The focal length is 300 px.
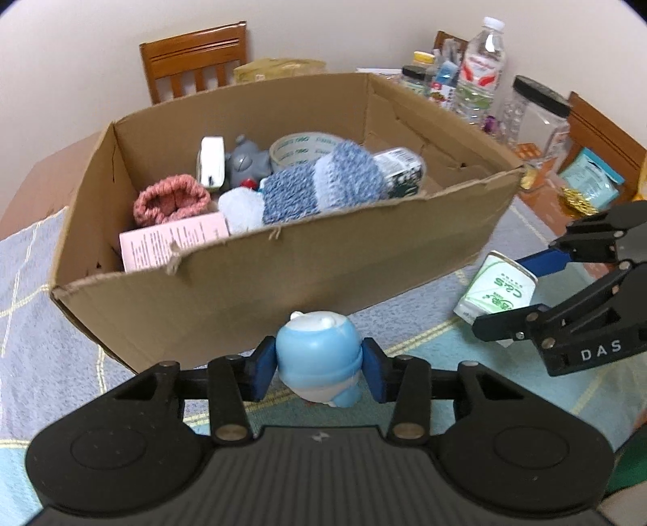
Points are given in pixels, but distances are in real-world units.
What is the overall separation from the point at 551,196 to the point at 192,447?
19.99 inches

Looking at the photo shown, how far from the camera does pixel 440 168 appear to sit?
0.26 metres

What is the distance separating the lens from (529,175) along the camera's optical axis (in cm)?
33.6

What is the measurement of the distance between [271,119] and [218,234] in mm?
162

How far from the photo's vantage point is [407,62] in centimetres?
114.4

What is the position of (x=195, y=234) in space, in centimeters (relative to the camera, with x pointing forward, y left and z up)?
(19.6, 8.7, 2.6)

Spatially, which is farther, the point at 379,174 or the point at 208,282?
the point at 379,174

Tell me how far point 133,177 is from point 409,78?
0.49 m

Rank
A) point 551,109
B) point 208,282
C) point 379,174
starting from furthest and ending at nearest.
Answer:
1. point 551,109
2. point 379,174
3. point 208,282

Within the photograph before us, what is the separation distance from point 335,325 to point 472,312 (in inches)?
3.83

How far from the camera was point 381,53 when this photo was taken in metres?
1.08

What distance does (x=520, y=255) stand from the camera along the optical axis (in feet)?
0.86

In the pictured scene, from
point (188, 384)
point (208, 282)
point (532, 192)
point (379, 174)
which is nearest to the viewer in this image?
point (188, 384)

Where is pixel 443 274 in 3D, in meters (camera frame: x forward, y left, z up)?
(0.237, -0.103, -0.003)

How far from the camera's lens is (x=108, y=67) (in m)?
0.68

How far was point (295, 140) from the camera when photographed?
0.971 ft

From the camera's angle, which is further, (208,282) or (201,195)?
(201,195)

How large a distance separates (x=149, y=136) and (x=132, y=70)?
922 mm

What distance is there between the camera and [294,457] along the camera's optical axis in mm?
52

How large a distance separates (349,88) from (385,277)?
23.7 centimetres

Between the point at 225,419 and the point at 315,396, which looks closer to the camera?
the point at 225,419

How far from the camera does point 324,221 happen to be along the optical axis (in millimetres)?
121

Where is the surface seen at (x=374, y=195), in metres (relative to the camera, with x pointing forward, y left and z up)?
(0.162, -0.030, 0.043)
